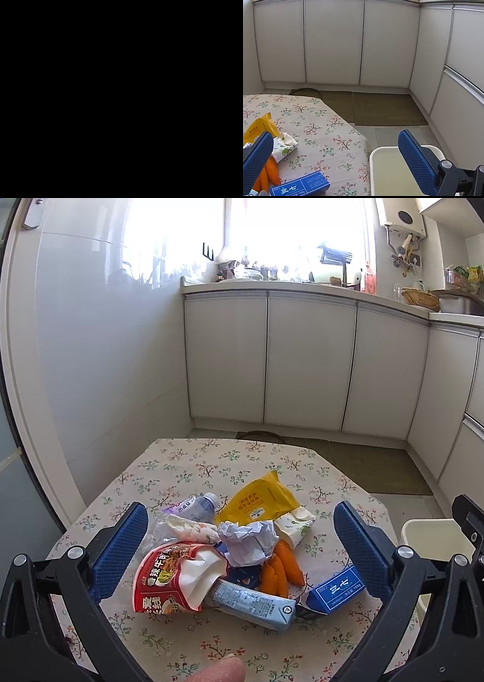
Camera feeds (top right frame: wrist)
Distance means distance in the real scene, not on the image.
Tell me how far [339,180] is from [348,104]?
0.776 meters

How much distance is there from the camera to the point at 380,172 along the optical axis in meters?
0.397

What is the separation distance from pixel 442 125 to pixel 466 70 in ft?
1.030

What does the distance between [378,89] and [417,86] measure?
312mm

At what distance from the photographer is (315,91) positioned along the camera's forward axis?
1163 millimetres

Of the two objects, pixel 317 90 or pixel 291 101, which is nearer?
pixel 291 101

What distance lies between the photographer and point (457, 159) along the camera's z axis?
21.90 inches

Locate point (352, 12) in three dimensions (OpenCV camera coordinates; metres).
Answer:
(-0.054, -0.551, 0.888)

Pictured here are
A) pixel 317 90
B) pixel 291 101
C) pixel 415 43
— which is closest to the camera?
pixel 291 101

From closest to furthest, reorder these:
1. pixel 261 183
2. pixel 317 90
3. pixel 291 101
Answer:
pixel 261 183
pixel 291 101
pixel 317 90

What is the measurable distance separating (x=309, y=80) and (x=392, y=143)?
29.18 inches

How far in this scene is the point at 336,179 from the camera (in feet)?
1.011

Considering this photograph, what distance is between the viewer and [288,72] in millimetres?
1050

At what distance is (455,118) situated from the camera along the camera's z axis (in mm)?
619

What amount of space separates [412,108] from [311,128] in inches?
33.01

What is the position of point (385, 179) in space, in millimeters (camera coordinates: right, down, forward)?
(69, 226, 381)

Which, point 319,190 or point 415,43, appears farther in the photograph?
point 415,43

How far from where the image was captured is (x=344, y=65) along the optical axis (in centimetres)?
106.9

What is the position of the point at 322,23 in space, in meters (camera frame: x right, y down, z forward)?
(-0.257, -0.492, 0.900)

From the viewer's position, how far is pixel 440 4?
66.7 cm

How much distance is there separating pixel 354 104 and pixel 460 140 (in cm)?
72.6

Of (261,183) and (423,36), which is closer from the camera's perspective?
(261,183)

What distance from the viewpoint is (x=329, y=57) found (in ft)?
3.358
